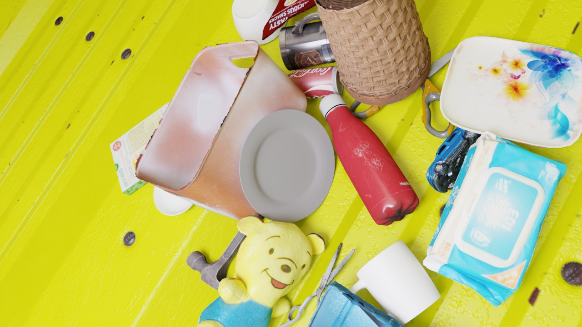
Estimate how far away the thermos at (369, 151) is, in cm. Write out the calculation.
Edge pixels: (328, 94), (402, 218)
Real size parallel to the image plane ≈ 23.0 cm
Apparent size = √((402 − 328)² + (218 − 94)²) = 144 px
Focal length ≈ 420 px
Distance = focal length × real size / apparent size = 420 × 23.0 / 144 = 67.1 cm
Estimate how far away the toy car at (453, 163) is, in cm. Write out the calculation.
Edge pixels: (466, 130), (435, 190)
Real size parallel to the image plane ≈ 9.9 cm
Apparent size = √((466 − 435)² + (190 − 130)²) = 68 px
Distance = focal length × real size / apparent size = 420 × 9.9 / 68 = 61.1 cm
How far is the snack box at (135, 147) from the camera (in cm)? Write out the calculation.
Edge pixels: (155, 111), (131, 194)
Real size parallel to the image plane ≈ 18.1 cm
Apparent size = √((155 − 131)² + (194 − 111)²) = 86 px
Distance = focal length × real size / apparent size = 420 × 18.1 / 86 = 88.4 cm
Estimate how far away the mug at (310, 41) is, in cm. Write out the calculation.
Edge pixels: (312, 13), (328, 63)
Real size parallel to the image plane ≈ 9.5 cm
Apparent size = √((328 − 312)² + (63 − 13)²) = 52 px
Distance = focal length × real size / apparent size = 420 × 9.5 / 52 = 76.7 cm
